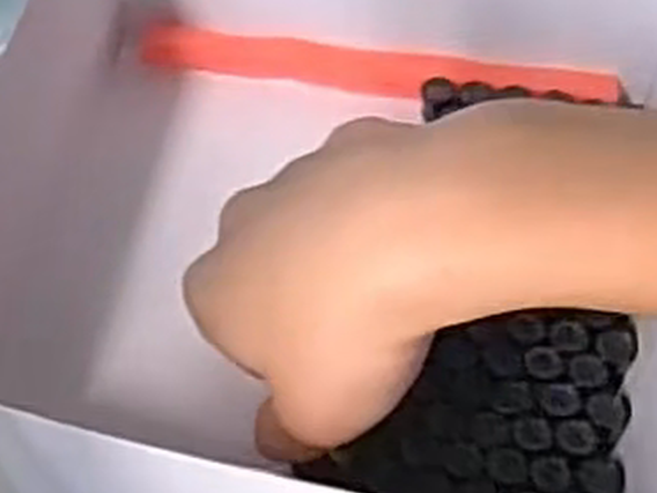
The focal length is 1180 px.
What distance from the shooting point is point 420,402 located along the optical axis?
1.204 ft

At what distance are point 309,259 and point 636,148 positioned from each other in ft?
0.24

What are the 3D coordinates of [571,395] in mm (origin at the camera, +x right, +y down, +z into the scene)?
(71, 44, 369)

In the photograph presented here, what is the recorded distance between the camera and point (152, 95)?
1.508 ft

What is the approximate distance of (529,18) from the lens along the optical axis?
42.3 centimetres

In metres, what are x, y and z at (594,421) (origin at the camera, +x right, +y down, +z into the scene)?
(0.077, 0.052, 0.367)

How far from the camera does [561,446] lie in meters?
0.36

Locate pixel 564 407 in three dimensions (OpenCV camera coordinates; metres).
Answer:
(0.068, 0.048, 0.367)

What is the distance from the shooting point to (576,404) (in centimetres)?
36.8

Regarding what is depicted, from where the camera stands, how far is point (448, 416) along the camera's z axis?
1.193 ft

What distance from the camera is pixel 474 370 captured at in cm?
37.1

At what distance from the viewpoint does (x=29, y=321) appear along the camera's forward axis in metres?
0.39

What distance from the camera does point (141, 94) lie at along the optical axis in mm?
458
